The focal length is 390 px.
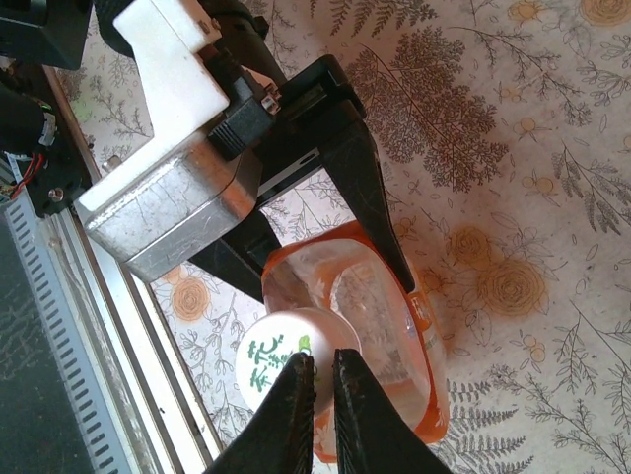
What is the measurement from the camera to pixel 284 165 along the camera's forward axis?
0.15 meters

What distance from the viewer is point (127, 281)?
0.37m

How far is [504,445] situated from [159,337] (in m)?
0.29

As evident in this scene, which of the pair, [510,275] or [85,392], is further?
[85,392]

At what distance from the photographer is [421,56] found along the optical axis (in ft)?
1.03

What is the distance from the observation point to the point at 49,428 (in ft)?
1.22

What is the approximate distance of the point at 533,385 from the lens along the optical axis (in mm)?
259

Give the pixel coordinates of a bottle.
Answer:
(394, 336)

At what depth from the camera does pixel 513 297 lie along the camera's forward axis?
0.27 meters

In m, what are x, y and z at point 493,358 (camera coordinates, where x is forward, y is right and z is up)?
(0.268, 0.124, -0.083)

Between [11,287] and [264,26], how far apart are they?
409 mm

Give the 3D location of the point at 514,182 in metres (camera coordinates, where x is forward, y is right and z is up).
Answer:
(0.279, 0.144, 0.043)

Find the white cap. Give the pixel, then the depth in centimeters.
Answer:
(276, 357), 9.9 centimeters

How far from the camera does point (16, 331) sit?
400 mm

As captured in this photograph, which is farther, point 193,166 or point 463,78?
point 463,78

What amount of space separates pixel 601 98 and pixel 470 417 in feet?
0.80

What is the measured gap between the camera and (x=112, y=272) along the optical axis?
14.83 inches

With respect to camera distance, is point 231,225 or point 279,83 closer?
point 231,225

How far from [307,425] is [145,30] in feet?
0.30
